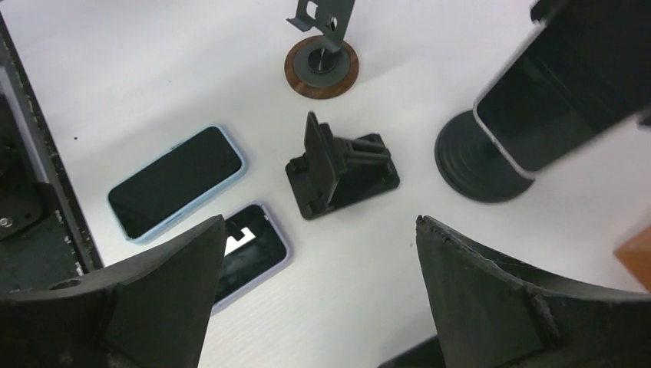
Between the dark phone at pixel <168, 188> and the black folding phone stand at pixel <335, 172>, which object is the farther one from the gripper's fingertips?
dark phone
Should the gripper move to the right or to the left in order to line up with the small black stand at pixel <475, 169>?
right
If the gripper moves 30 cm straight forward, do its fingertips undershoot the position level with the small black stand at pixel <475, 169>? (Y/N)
N
